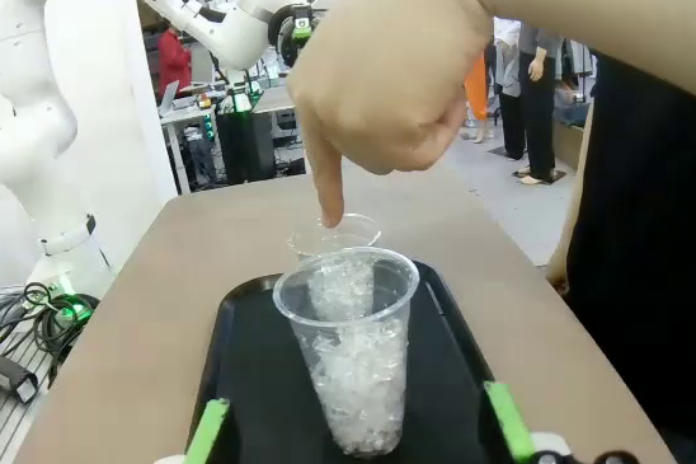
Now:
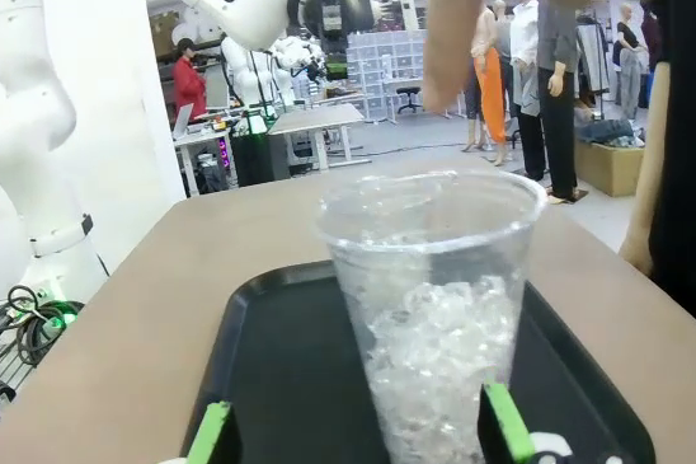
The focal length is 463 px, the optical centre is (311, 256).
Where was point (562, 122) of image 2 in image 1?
[541, 106]
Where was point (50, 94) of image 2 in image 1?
[54, 109]
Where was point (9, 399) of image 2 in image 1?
[33, 384]
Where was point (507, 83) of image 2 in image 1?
[490, 61]
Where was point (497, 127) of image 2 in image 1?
[479, 105]
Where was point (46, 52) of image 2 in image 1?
[50, 72]
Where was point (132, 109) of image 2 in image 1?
[122, 96]
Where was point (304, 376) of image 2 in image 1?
[277, 370]
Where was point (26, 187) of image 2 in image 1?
[36, 195]
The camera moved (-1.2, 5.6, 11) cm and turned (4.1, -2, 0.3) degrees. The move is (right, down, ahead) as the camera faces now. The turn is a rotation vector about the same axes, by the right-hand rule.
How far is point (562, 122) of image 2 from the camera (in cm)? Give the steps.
Same point in image 1: (541, 106)
Lens distortion: too large to triangulate
Depth ≈ 296.6 cm
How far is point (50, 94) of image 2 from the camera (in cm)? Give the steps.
Same point in image 1: (54, 109)
Lens distortion: too large to triangulate
Depth ≈ 65.1 cm
